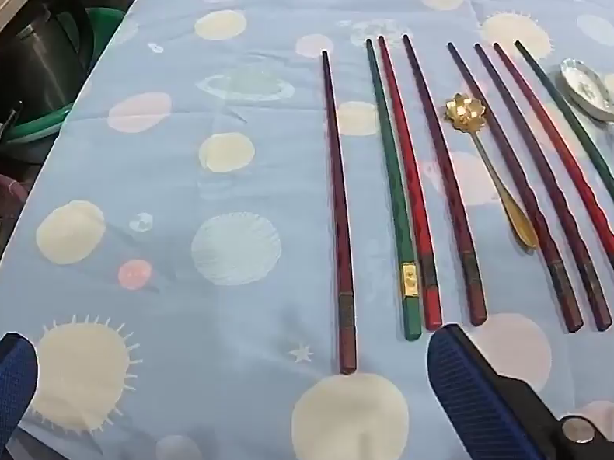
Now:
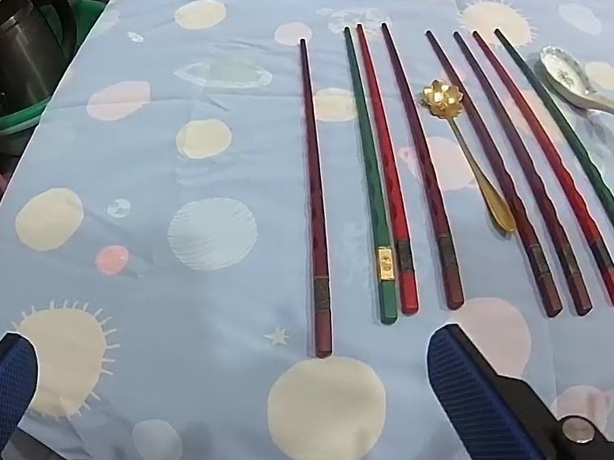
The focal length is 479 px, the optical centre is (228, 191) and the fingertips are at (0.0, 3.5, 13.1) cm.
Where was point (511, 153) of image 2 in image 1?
[533, 167]
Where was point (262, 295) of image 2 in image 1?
[285, 311]
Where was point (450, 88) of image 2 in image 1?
[472, 101]
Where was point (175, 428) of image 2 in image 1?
[197, 444]
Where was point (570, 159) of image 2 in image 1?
[590, 173]
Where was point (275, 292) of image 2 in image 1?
[299, 308]
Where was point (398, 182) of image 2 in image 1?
[422, 197]
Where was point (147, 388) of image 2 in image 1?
[167, 402]
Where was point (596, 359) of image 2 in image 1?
[613, 373]
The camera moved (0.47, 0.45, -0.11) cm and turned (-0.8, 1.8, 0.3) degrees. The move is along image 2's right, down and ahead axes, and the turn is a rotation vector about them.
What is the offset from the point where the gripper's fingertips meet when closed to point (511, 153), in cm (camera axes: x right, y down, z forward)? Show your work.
Same point in image 1: (533, 167)
Lens distortion: too large to triangulate
Depth by eye ≈ 26.0 cm
Right of the camera ≈ 17.7 cm
Down from the camera ≈ -2.4 cm
From the fingertips = (right, down, depth) - fingertips = (17.7, -2.4, 26.0) - (0.0, 3.5, 13.1) = (17.7, -5.9, 12.9) cm
If I closed now, would that point be between the fingertips? no
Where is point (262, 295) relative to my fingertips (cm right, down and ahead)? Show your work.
Same point in image 1: (285, 311)
Lens distortion: small
With the camera's turn undone = (285, 311) rotated by (0.8, -1.8, -0.3) degrees = (270, 303)
Disparity in x = 270 - 262 = 8 px, too small to triangulate
Depth by eye ≈ 23.2 cm
Right of the camera ≈ 1.7 cm
Down from the camera ≈ 5.2 cm
From the fingertips = (right, down, depth) - fingertips = (1.7, 5.2, 23.2) - (0.0, 3.5, 13.1) = (1.7, 1.7, 10.1) cm
If I closed now, would that point be between the fingertips? no
